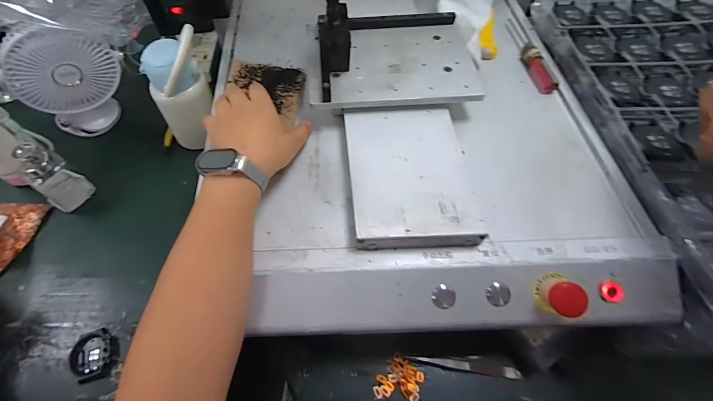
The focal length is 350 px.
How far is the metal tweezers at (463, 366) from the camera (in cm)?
40.1
